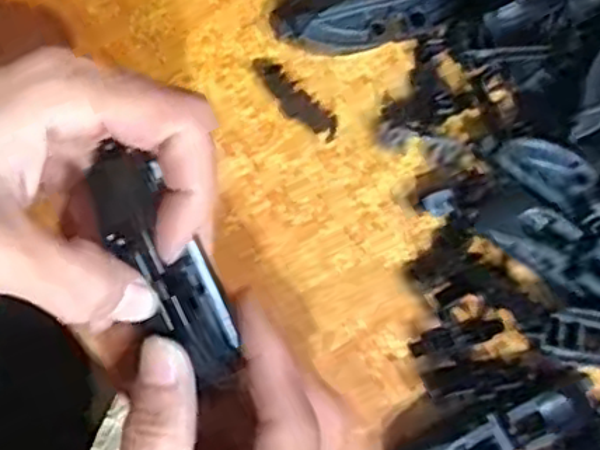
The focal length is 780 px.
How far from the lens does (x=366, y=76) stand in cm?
30.4

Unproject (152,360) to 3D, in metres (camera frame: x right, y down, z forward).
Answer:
(-0.040, 0.037, 0.214)

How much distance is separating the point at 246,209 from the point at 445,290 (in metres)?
0.078

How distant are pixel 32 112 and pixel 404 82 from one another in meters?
0.163

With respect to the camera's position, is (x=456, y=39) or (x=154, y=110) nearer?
(x=154, y=110)

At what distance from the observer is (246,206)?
28.5 centimetres

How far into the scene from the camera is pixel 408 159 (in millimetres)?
303

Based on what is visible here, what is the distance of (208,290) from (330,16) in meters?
0.115

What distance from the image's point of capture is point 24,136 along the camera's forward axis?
18.8cm

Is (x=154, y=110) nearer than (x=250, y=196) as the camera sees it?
Yes

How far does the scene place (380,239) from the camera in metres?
0.297

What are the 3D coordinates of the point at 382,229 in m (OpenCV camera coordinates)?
(0.029, 0.001, 0.298)

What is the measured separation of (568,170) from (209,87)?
133mm

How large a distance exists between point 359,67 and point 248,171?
0.061 m

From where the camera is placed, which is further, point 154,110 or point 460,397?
point 460,397

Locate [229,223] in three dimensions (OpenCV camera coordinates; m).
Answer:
(-0.026, -0.001, 0.283)

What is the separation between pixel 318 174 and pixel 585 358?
110mm

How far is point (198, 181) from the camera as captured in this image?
0.664ft

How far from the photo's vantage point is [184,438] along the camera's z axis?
0.693 ft

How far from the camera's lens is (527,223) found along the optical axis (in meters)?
0.286

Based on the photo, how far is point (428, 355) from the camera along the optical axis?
0.966ft
